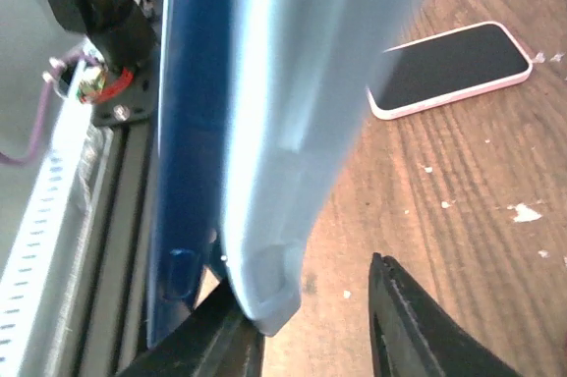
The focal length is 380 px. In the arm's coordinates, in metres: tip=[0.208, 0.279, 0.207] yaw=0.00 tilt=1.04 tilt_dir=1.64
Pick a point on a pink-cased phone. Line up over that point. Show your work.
Pink-cased phone: at (518, 78)
Going straight down, the gripper lands at: (349, 357)
Offset right in the picture ≈ 0.161 m
Offset up in the picture ≈ 0.218 m
Picture right, in the arm's axes = (cos(yaw), sin(yaw)) = (cos(0.00), sin(0.00)) = (1.000, 0.000)
Picture up, in the arm's axes = (-sin(yaw), cos(yaw)) = (0.000, 1.000)
Move = offset right × picture right + offset up × picture up = 0.161 × (1.000, 0.000) + 0.218 × (0.000, 1.000) = (0.161, 0.218) m
New position = tip + move = (0.208, 0.279) + (0.161, 0.218) = (0.369, 0.497) m
Distance to move = √(0.161² + 0.218²) = 0.271 m
Lined up before moving (within 0.02 m)? 0.271 ≥ 0.02, so no
